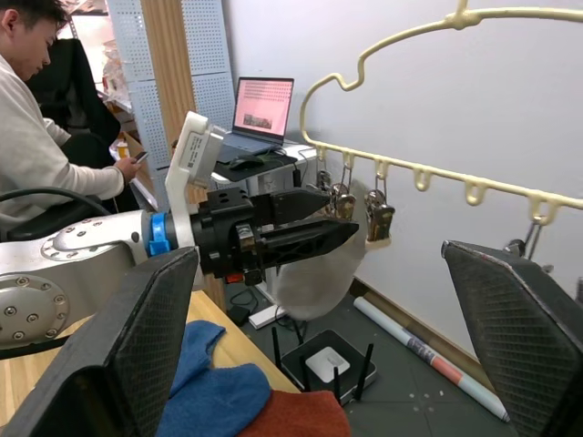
Range to the spot at pixel [45, 136] in metres?
approximately 0.865m
Range to the seated person near [36, 137] in metres?
approximately 0.852m
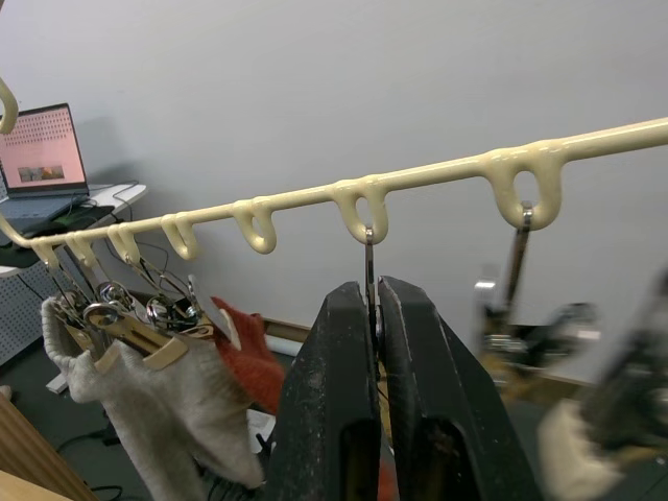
Range to the spot at pixel [305, 387] in metres?
approximately 0.066m
Range to the spot at pixel [397, 288] in metres?
approximately 0.091m
